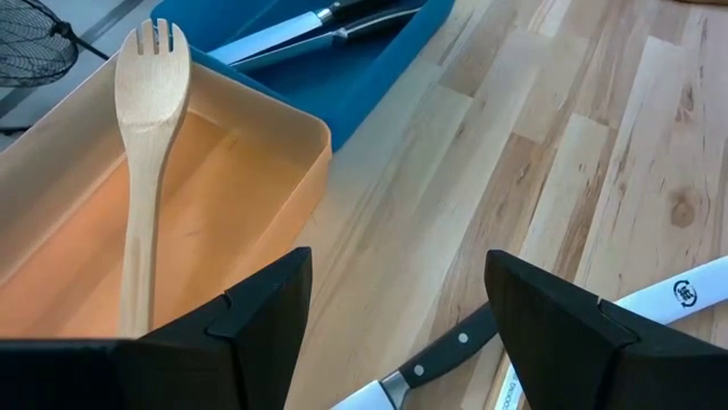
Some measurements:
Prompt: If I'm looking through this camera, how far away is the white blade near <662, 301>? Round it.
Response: 26 centimetres

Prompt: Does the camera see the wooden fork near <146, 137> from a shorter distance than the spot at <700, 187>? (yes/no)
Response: yes

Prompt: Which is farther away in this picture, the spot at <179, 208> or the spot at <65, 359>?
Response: the spot at <179, 208>

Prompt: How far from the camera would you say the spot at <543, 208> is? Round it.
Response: 30 centimetres

